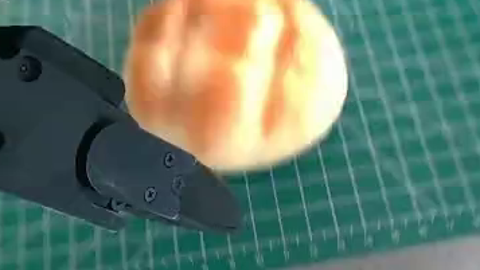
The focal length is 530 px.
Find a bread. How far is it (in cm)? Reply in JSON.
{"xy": [237, 77], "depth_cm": 16.1}
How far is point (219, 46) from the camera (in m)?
0.165
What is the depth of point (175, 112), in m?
0.167
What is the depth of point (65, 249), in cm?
19.4
